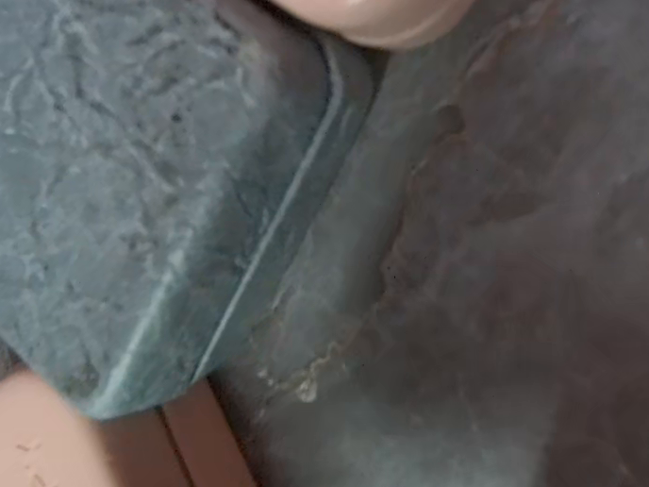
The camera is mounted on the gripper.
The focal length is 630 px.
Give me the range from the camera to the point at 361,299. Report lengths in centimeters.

11.5

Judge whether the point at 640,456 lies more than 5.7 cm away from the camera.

yes

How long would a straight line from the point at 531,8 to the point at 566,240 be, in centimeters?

3.4

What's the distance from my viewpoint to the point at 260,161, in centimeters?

8.9

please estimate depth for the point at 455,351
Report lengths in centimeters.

10.8

